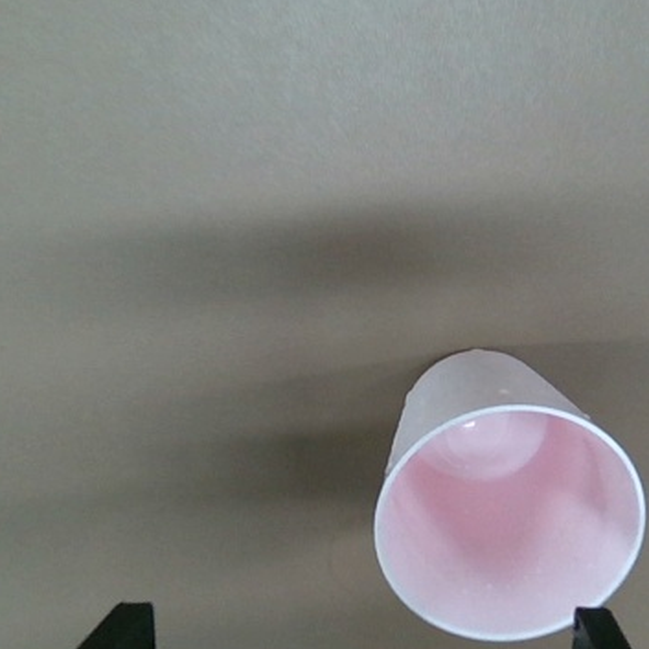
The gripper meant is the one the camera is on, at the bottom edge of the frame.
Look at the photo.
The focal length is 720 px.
I need the distance between the fingertips and the pink cup. In mm, please. Answer: 90 millimeters
